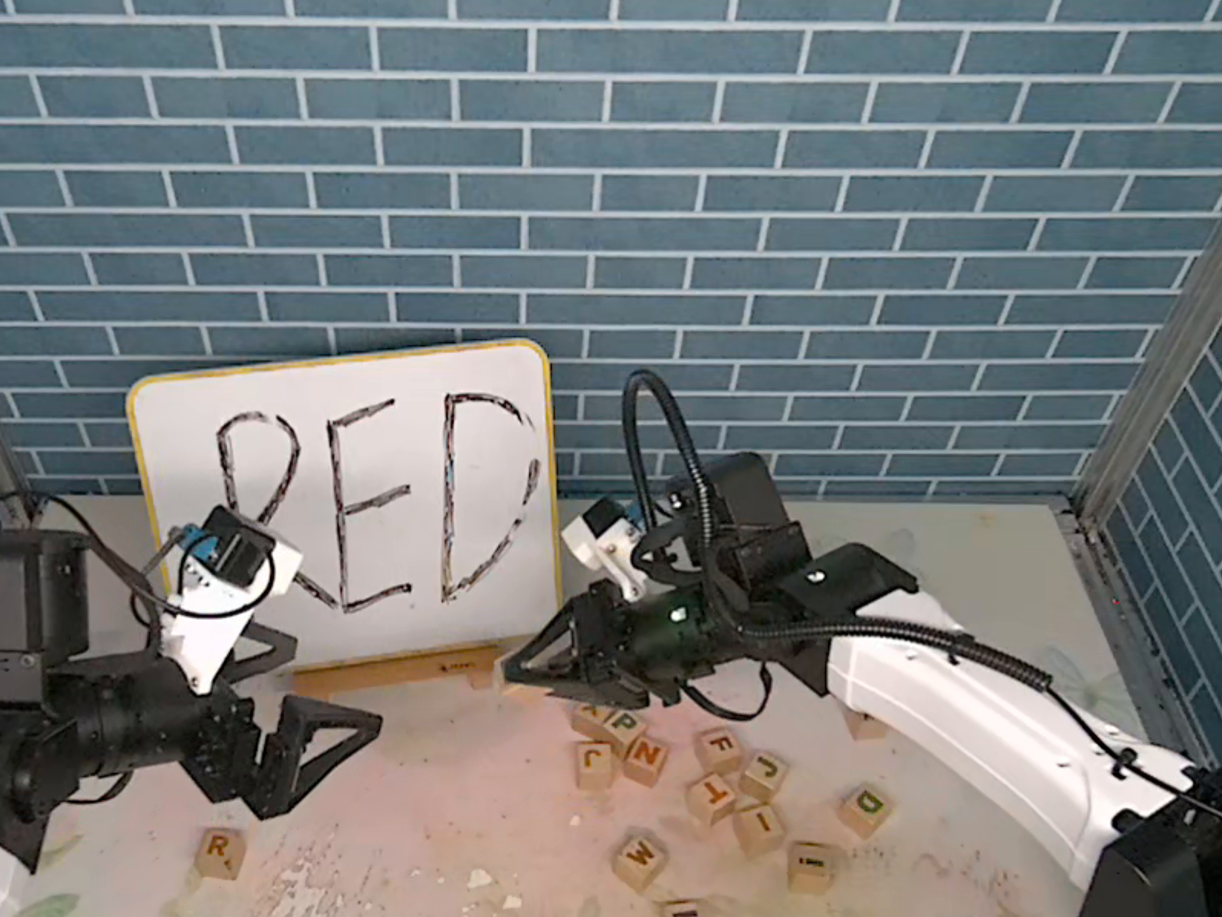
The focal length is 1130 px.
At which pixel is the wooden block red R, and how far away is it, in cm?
(218, 851), 93.8 cm
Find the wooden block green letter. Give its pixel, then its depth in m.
(862, 810), 0.970 m
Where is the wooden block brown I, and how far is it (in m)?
(758, 827), 0.960 m
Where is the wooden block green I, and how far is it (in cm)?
(811, 862), 93.8 cm
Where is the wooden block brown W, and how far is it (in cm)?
(640, 854), 93.8 cm
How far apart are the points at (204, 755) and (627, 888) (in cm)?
45.8
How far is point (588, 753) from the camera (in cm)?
100.4
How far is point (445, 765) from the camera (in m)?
1.03
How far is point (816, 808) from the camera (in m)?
0.99
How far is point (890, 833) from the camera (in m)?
0.98
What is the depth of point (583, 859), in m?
0.97
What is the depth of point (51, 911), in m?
0.94
